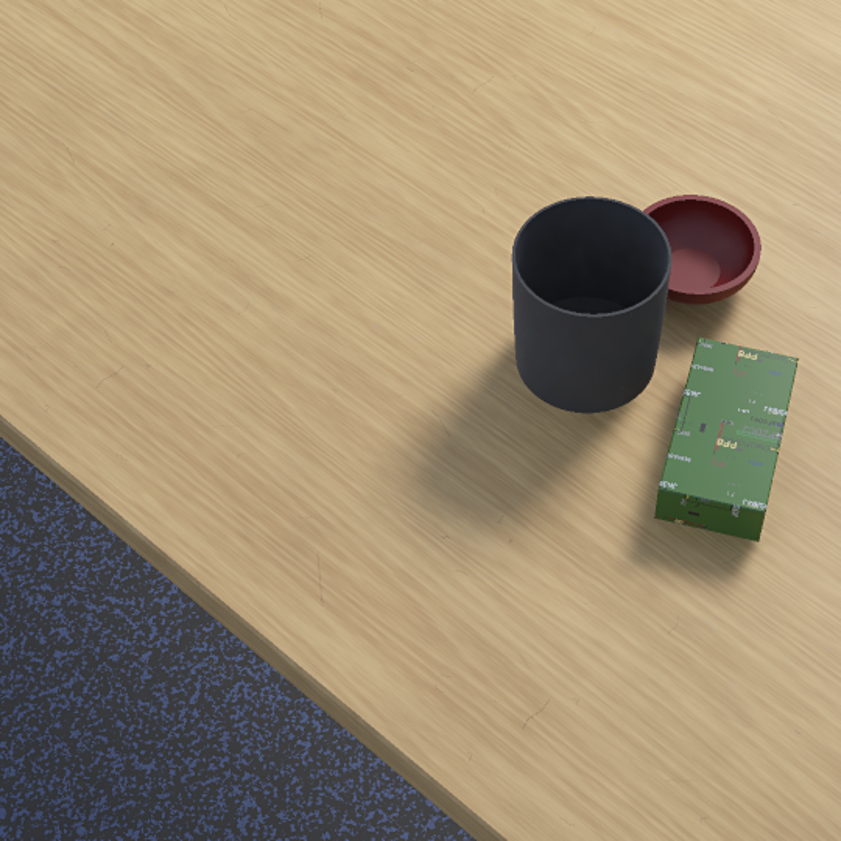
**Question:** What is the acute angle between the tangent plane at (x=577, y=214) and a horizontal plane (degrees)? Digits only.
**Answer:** 89

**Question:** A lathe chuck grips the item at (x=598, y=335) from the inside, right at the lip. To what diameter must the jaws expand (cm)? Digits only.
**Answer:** 8.5

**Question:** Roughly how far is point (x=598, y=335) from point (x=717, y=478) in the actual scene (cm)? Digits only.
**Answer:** 10.1

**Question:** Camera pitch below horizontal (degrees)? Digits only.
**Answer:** 54

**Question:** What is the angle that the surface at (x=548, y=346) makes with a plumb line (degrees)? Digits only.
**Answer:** 1

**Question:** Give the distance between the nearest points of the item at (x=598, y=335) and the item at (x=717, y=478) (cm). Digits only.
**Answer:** 2.1

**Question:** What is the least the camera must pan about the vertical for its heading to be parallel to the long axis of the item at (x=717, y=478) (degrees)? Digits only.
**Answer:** 20

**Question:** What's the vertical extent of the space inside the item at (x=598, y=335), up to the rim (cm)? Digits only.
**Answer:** 8.4

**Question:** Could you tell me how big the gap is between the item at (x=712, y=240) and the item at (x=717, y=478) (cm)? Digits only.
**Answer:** 3.4

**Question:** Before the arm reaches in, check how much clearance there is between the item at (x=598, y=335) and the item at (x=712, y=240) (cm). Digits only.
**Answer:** 1.1

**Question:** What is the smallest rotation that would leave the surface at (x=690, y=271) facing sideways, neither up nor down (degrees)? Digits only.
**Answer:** 90

